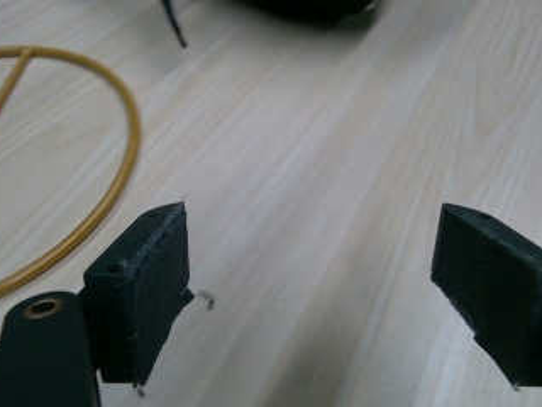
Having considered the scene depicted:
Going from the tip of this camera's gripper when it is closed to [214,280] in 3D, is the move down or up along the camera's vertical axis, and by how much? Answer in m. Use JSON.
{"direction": "down", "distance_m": 0.023}

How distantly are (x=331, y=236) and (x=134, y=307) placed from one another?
0.337ft

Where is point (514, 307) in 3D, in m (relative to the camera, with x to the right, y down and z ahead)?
(0.048, 0.020, 0.070)

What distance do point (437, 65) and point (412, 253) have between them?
12.8 centimetres

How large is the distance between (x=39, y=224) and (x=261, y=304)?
103 millimetres

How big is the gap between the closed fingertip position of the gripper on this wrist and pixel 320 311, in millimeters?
44

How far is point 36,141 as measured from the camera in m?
0.18

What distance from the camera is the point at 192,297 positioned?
0.457 feet

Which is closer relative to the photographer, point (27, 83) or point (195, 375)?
point (195, 375)

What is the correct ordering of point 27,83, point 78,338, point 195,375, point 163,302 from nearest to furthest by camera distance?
point 78,338
point 163,302
point 195,375
point 27,83

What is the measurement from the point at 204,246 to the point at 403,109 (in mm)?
128

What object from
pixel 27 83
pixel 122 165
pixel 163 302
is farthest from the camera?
pixel 27 83

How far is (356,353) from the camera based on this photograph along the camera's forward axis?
0.434 ft

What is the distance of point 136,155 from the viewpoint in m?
0.18

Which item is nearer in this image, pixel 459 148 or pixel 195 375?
pixel 195 375

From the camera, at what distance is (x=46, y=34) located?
0.23m

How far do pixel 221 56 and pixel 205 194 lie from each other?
9.7 cm

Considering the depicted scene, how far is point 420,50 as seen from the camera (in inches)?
8.80

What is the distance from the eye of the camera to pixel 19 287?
146 millimetres

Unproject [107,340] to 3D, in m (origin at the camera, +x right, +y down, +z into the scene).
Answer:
(-0.030, 0.025, 0.069)

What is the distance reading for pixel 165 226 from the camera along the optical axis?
0.08 metres

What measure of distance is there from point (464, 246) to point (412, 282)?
0.07 metres

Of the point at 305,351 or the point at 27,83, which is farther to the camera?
the point at 27,83

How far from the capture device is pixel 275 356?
13.2 centimetres

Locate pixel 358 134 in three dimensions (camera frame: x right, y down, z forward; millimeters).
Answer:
(45, -35, 187)

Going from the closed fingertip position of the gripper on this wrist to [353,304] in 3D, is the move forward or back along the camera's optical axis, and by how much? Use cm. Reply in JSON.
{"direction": "forward", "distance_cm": 2.8}

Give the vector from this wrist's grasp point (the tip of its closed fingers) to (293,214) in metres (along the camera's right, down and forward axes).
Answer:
(-0.002, -0.003, 0.049)
